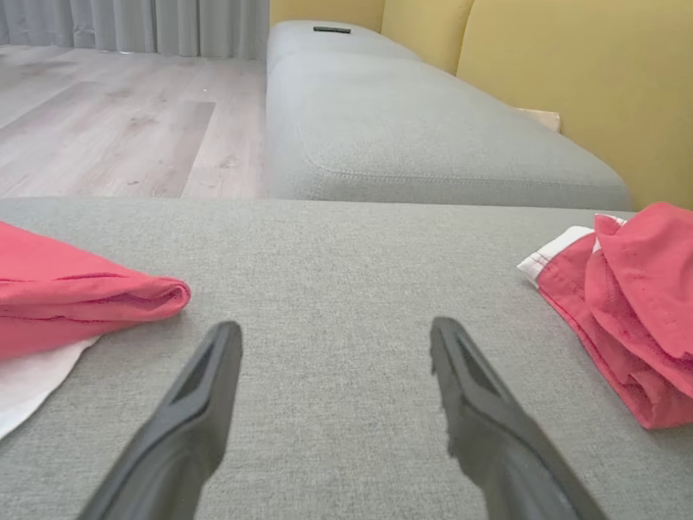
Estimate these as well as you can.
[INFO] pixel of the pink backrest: not in frame
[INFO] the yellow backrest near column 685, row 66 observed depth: 0.77 m
